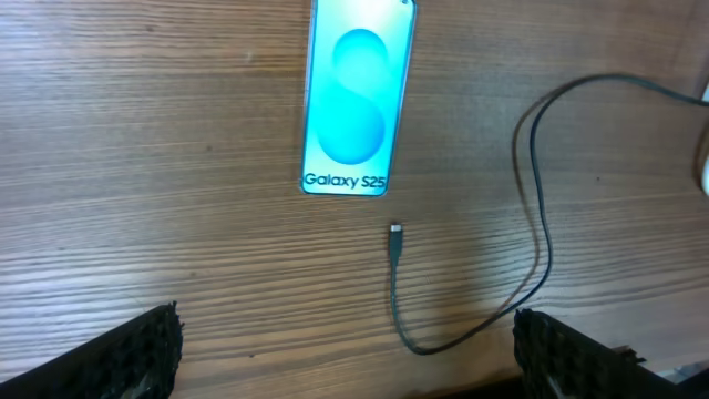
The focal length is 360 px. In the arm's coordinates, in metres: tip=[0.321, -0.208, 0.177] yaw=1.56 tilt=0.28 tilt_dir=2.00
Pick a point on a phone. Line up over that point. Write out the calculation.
Phone: pixel (360, 28)
Spot straight below the gripper: (290, 163)
Offset right in the image ≈ 0.050 m
Offset up in the image ≈ 0.094 m
Image right, in the arm's axes = (cos(yaw), sin(yaw)) = (cos(1.56), sin(1.56)) = (0.011, 1.000)
Image up, in the arm's axes = (-sin(yaw), cos(yaw)) = (-1.000, 0.011)
Move = offset right * image right + offset up * image up = 0.050 * (0.011, 1.000) + 0.094 * (-1.000, 0.011) = (-0.093, 0.051) m
Goal = tip + move = (0.321, -0.208) + (-0.093, 0.051) = (0.228, -0.157) m
Length of the move = sqrt((-0.093)^2 + 0.051^2) = 0.106 m
Lined up already (within 0.02 m)? 0.106 >= 0.02, so no
